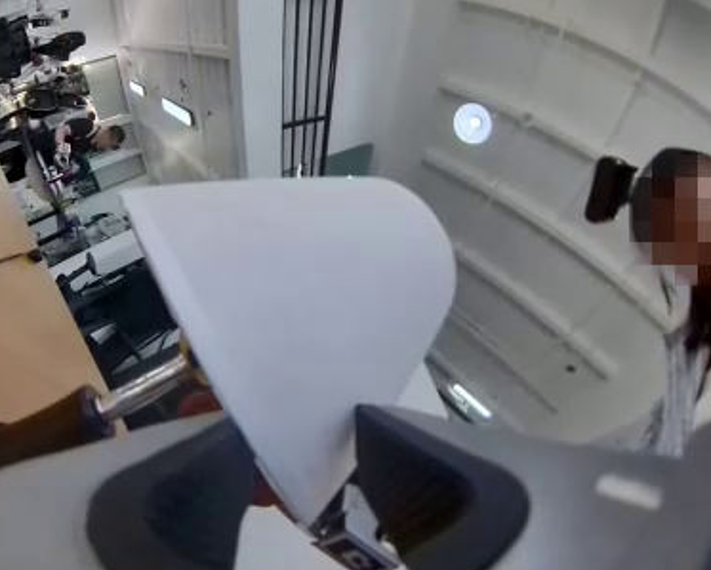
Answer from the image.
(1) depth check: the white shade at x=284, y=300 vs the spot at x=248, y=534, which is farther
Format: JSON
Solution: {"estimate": "spot at x=248, y=534"}
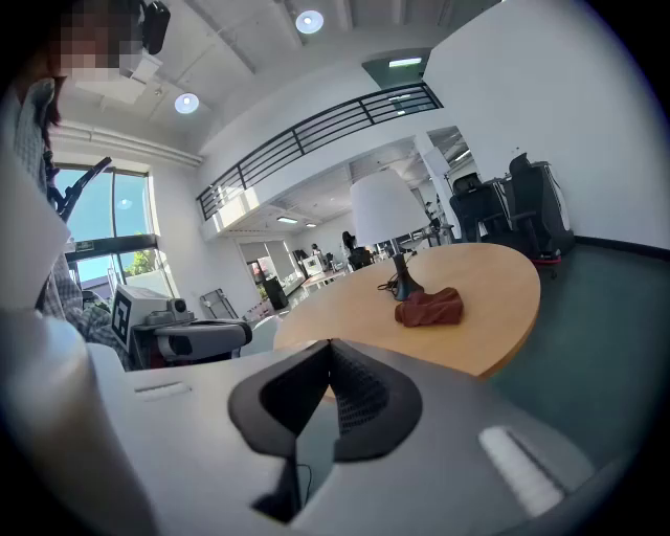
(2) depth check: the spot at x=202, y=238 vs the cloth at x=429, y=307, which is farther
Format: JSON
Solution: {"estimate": "spot at x=202, y=238"}
